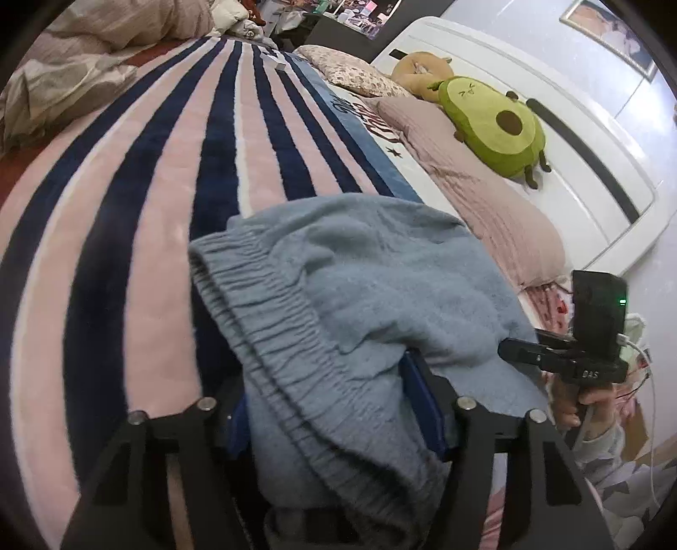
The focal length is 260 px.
Operator: checking depth order, the avocado plush at column 491, row 123 or the grey-blue pants at column 372, row 288 nearer the camera? Tell me briefly.
Robot: The grey-blue pants is nearer.
Operator: Guess how far the spot at pixel column 425, row 305 is from the lens. Tell me briefly.
Robot: Close to 14.3 centimeters.
Operator: Distance of the grey-blue pants at column 372, row 288 relative to the spot at pixel column 362, row 358? Tell me briefly.
Robot: Somewhere around 3.4 centimeters.
Operator: Given 70 centimeters, is the pink pillow at column 487, row 212 nearer the camera than that? (yes/no)
Robot: Yes
Operator: Report the depth value at the spot at pixel column 532, row 132. Tell me briefly.
Robot: 48.1 centimeters from the camera.
Operator: Quick check: how far is the pink pillow at column 487, row 212 from the spot at pixel column 532, row 132? Tell me briefly.
Robot: About 45.0 centimeters.
Operator: What is the distance between the camera and the spot at pixel column 377, row 384? Tell me briefly.
Robot: Maybe 9.7 centimeters.
